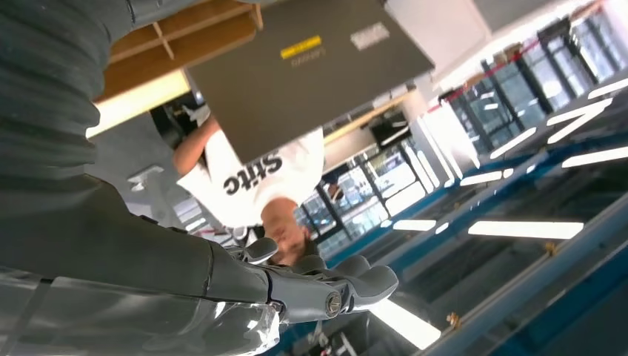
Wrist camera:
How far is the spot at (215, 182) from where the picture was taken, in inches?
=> Roughly 46.8 in
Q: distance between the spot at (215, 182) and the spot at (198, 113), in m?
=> Roughly 0.310 m
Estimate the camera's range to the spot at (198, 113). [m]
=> Roughly 1.288 m
